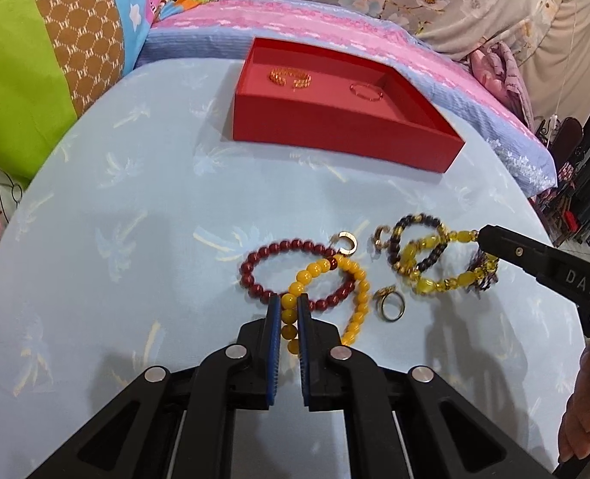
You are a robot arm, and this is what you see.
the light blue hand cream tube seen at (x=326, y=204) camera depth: no light blue hand cream tube visible
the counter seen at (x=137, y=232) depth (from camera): 16 cm
